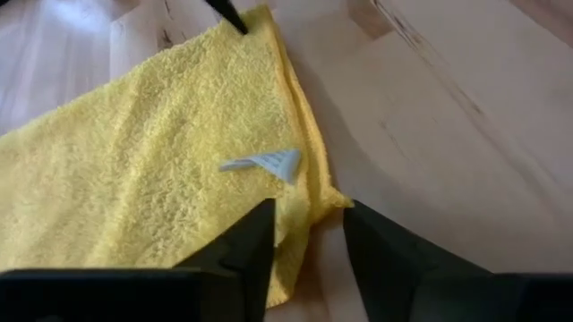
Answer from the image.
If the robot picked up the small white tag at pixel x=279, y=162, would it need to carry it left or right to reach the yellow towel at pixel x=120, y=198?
left

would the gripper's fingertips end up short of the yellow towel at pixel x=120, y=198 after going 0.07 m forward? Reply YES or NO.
NO

